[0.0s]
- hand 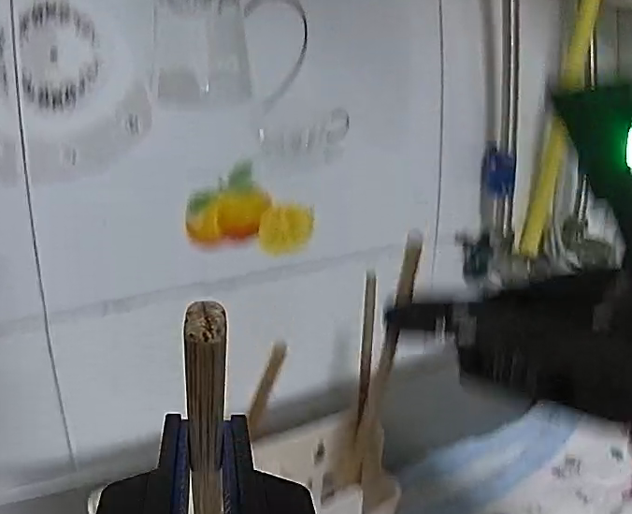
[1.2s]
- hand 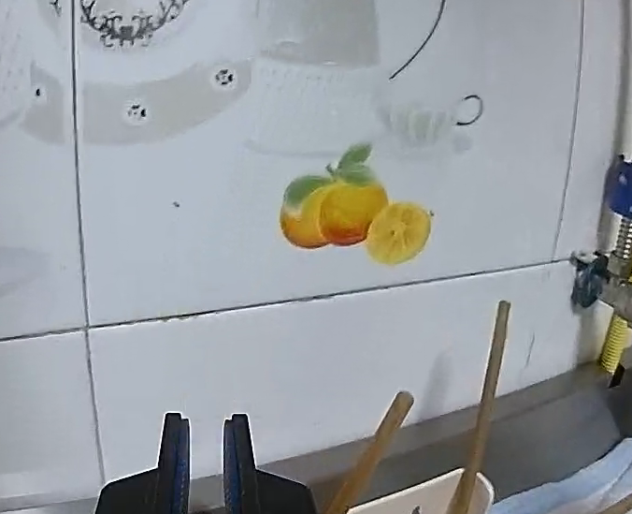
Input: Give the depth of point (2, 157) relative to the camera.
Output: around 0.214 m
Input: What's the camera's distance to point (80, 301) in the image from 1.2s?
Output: around 0.253 m
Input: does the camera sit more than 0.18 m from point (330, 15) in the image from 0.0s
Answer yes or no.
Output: yes
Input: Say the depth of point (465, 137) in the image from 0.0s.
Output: around 0.495 m
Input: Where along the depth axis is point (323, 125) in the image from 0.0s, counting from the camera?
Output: around 0.411 m
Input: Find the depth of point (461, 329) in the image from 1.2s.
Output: around 0.388 m
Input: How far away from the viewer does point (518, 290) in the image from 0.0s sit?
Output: around 0.250 m
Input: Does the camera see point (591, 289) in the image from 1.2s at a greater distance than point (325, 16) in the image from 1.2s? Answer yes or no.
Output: yes
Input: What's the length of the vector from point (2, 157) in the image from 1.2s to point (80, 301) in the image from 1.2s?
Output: around 0.078 m
